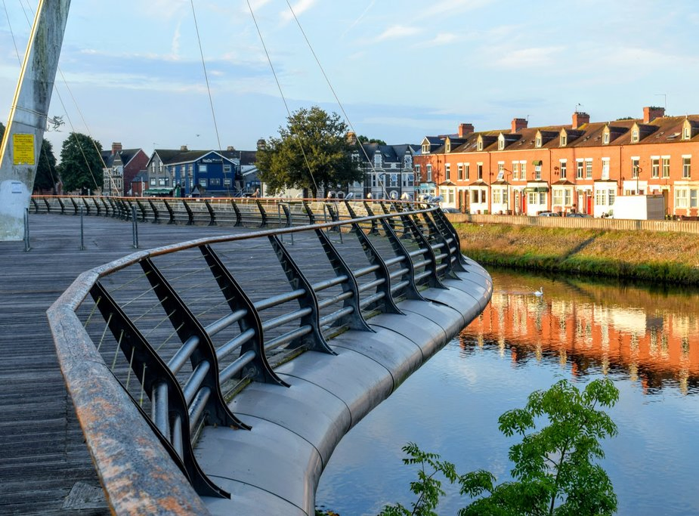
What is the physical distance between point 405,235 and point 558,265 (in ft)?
128

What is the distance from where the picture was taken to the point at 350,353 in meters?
7.88

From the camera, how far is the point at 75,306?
3160 mm

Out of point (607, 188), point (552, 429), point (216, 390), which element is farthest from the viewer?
point (607, 188)

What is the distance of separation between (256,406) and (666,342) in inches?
1018

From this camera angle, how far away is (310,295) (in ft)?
23.3

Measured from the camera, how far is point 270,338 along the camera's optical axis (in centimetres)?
793

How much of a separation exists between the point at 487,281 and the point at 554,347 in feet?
42.0

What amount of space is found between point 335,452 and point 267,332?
931 cm

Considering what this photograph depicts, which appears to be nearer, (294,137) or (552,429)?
(552,429)

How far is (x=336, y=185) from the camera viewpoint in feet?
248

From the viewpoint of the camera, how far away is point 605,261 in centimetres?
4778

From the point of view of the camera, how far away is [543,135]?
77500 mm

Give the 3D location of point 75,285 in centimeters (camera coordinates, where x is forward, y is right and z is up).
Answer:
(359, -120, -12)

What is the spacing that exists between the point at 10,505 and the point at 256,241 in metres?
20.0

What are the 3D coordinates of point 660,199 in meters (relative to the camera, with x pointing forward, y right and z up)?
(53.84, 20.38, 3.87)

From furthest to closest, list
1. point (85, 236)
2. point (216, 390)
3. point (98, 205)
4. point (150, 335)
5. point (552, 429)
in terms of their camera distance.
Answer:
1. point (98, 205)
2. point (85, 236)
3. point (552, 429)
4. point (150, 335)
5. point (216, 390)

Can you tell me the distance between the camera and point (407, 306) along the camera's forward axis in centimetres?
1116

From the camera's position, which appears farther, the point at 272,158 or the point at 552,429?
the point at 272,158

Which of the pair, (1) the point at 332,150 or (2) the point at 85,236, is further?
(1) the point at 332,150

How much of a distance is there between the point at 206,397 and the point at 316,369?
2195 millimetres

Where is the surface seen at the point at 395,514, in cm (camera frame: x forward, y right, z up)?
(1038, 58, -324)

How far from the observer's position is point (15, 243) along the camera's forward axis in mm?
20109
